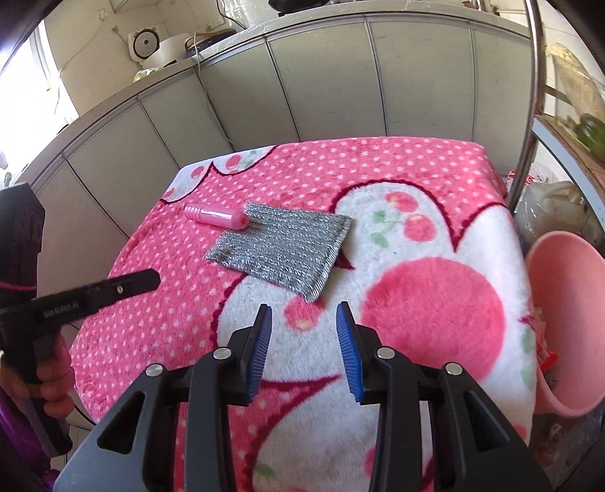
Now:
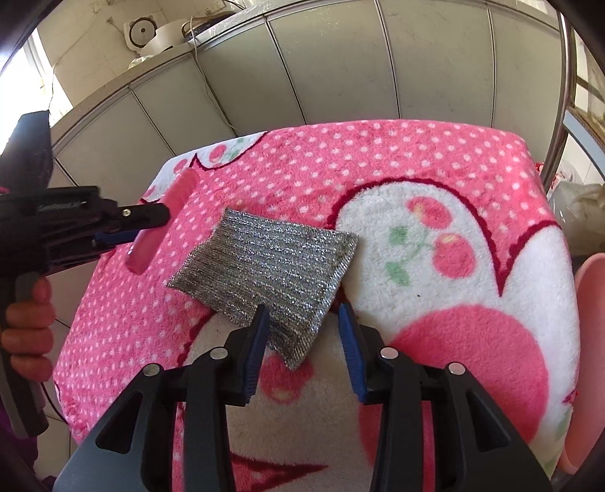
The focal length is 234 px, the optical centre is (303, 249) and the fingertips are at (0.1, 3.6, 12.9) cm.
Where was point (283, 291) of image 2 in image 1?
[301, 252]
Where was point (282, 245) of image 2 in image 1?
[297, 225]
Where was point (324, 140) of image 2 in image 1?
[323, 153]
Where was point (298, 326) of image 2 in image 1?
[313, 273]
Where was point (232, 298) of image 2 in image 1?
[263, 260]
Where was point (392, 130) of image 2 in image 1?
[375, 145]
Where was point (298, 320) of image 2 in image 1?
[313, 269]
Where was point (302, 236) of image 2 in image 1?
[312, 218]
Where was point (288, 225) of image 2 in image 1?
[301, 212]
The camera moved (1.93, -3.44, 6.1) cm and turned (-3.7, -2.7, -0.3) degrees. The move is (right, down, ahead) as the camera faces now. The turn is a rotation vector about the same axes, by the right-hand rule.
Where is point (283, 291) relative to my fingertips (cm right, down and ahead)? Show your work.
Same point in image 1: (301, 252)
Lens distortion: small
Without the rotation = (301, 252) rotated by (3.7, 2.7, 0.3) degrees = (312, 237)
Parallax in y = 237 - 291 = -54 px
Pixels from centre = 237 - 249 = -12 px
Depth = (focal length * move down - pixels from centre * move ahead) / parallax = (234 * (-3.44) - (-12) * 6.1) / (-54) = (-804.96 - (-73.2)) / (-54) = -731.76 / (-54) = 13.6 cm
Right of the camera = (x - centre x) * depth / focal length = (283 - 303) * 13.6 / 234 = -1.2 cm
Down from the camera = (y - centre y) * depth / focal length = (291 - 249) * 13.6 / 234 = 2.4 cm
From the fingertips = (right, down, depth) - fingertips = (-1.2, 2.4, 13.6) - (0.1, 3.6, 12.9) = (-1.3, -1.2, 0.7) cm
Between the fingers? maybe
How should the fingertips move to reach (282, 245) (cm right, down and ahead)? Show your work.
Same point in image 1: (297, 225)
Lens distortion: small
Without the rotation = (297, 225) rotated by (3.7, 2.7, 0.3) degrees = (308, 210)
Parallax in y = 210 - 245 = -35 px
Pixels from centre = 210 - 249 = -39 px
Depth = (focal length * move down - pixels from centre * move ahead) / parallax = (234 * (-3.44) - (-39) * 6.1) / (-35) = (-804.96 - (-237.9)) / (-35) = -567.06 / (-35) = 16.2 cm
Right of the camera = (x - centre x) * depth / focal length = (282 - 303) * 16.2 / 234 = -1.5 cm
Down from the camera = (y - centre y) * depth / focal length = (245 - 249) * 16.2 / 234 = -0.3 cm
From the fingertips = (right, down, depth) - fingertips = (-1.5, -0.3, 16.2) - (0.1, 3.6, 12.9) = (-1.6, -3.9, 3.3) cm
Between the fingers? no
